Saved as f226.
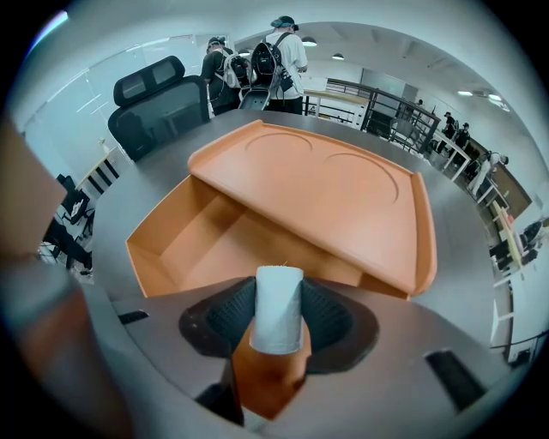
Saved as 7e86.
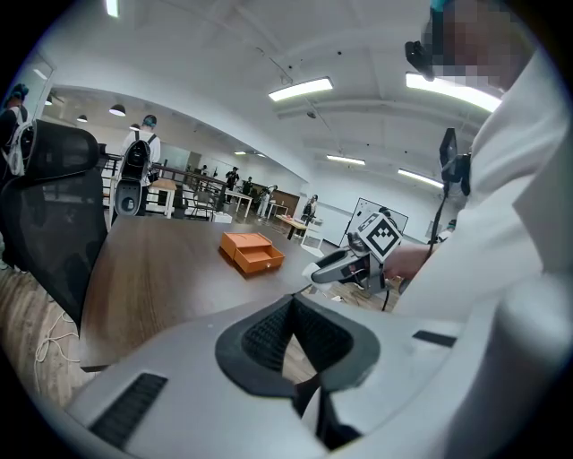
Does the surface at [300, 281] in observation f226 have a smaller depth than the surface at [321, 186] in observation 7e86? yes
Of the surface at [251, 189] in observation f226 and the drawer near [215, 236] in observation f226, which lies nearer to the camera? the surface at [251, 189] in observation f226
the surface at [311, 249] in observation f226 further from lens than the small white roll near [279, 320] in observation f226 yes
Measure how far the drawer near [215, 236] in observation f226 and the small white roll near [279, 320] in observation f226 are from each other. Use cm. 13.1 cm
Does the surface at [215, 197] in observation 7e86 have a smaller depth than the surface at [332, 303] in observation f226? no
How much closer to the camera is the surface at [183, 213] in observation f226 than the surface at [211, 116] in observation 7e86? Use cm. 225.6 cm
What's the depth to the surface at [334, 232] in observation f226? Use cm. 9.7 cm
